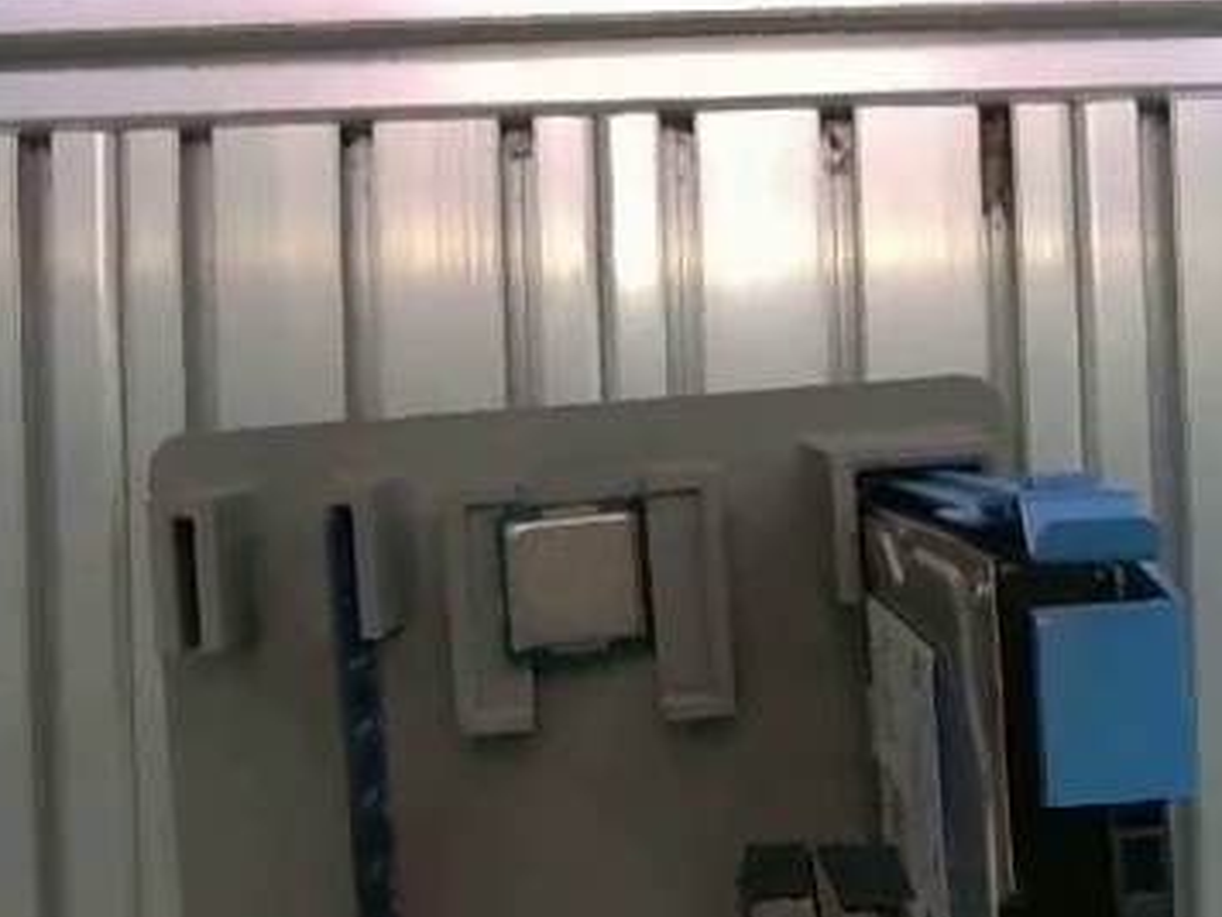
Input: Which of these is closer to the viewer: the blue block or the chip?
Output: The blue block
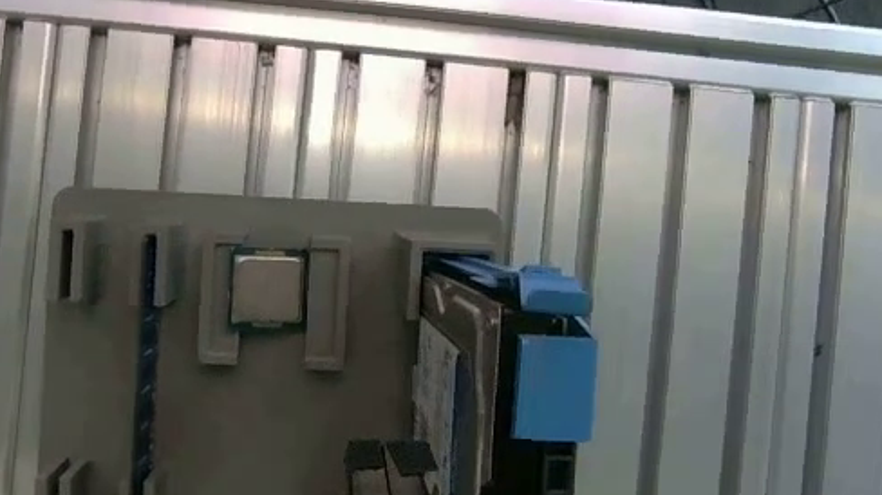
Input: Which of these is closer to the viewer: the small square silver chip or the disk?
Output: The disk
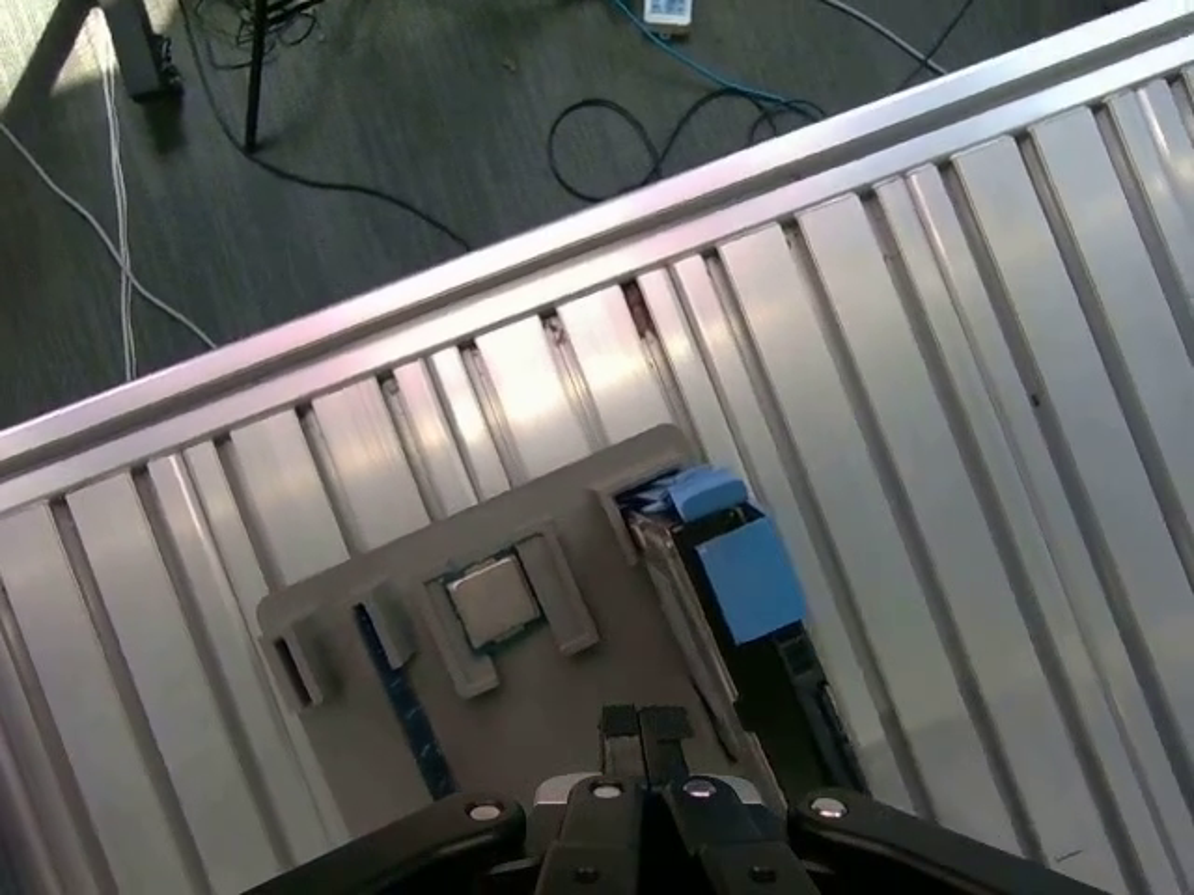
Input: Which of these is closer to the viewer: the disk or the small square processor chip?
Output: The disk
